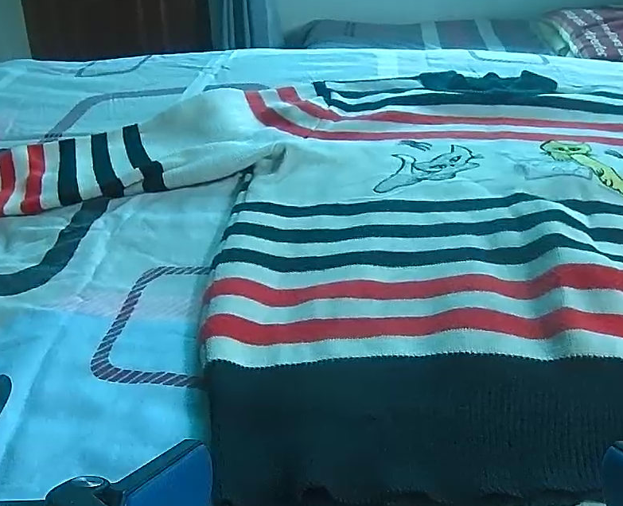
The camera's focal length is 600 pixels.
(1) Tell me the distance from the viewpoint to the spot at 432,82. (in cm) Use a full sentence.
Solution: The camera sees the spot at 432,82 at a depth of 64.5 centimetres.
(2) Which is closest to the camera between the spot at 602,421 and the spot at 584,220? Use a full sentence.
Solution: From the camera's viewpoint, the closer of the spot at 602,421 and the spot at 584,220 is the spot at 602,421.
(3) How far does the camera sit from the spot at 539,462? (in cm) Use a full sentence.
Solution: From where the picture was taken, the spot at 539,462 is about 24.3 centimetres away.
(4) Of the spot at 383,9 and the spot at 225,417, is the latter farther from the camera? Yes or no?
Solution: No
